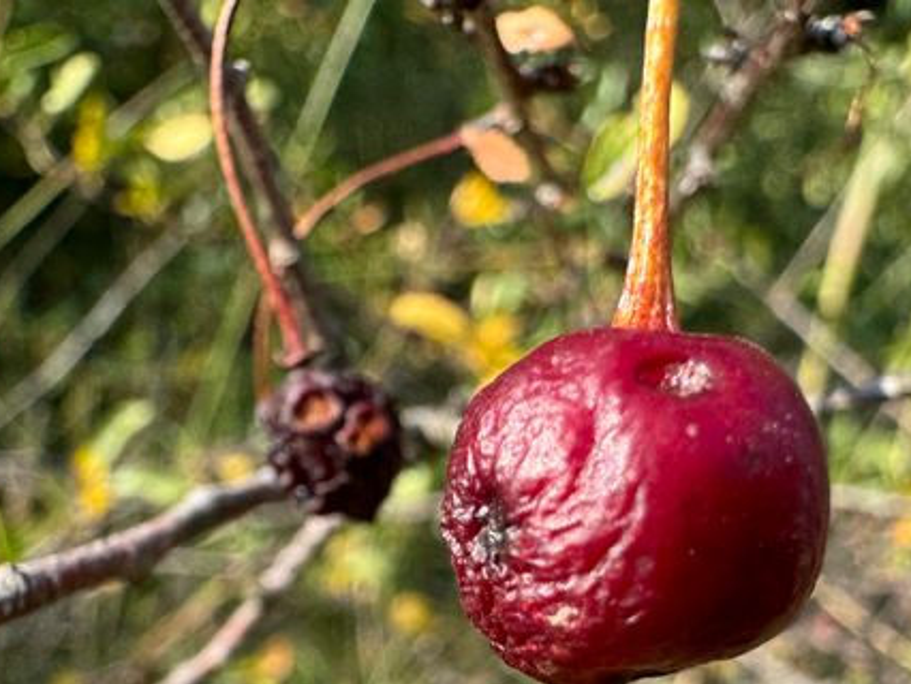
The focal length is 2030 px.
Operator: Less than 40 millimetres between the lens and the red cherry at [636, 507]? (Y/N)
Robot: N
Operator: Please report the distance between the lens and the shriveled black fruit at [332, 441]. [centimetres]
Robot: Somewhere near 9.6 centimetres.
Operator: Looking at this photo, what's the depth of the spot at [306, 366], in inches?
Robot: Roughly 3.9 inches.
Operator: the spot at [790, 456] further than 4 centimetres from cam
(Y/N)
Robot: Y
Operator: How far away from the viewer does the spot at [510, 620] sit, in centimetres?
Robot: I'd estimate 8.0 centimetres.
